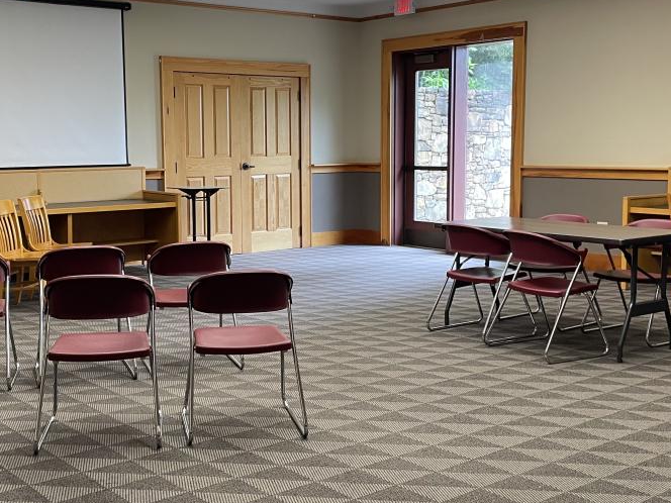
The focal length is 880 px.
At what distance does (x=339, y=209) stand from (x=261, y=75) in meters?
2.29

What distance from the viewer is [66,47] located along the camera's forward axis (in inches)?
375

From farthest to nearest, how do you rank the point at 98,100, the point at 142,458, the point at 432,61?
the point at 432,61, the point at 98,100, the point at 142,458

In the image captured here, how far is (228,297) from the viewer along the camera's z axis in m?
4.10

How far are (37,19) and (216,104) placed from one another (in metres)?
2.52

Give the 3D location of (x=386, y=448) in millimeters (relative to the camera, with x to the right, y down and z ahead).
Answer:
(229, 904, 4104)

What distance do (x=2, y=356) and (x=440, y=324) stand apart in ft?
10.7

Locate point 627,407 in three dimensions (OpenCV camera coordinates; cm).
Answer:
(154, 83, 485)

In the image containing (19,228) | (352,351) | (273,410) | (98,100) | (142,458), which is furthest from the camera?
(98,100)

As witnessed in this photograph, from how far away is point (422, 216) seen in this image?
1222cm

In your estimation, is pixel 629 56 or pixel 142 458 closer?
pixel 142 458

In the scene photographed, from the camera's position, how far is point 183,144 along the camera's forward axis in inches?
422

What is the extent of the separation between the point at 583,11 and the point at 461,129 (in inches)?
89.4

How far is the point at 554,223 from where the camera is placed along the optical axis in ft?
23.4

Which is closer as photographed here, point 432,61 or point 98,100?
point 98,100

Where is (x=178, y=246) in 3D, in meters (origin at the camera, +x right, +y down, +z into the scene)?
(-0.95, -0.03, 5.27)

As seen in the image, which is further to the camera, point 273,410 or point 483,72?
point 483,72

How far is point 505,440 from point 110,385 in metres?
2.30

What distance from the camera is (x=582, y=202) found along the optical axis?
32.9 feet

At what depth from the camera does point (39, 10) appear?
9.28 m

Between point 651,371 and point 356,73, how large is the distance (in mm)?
7765

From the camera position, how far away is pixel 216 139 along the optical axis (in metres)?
11.0

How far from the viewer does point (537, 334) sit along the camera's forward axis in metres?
6.60
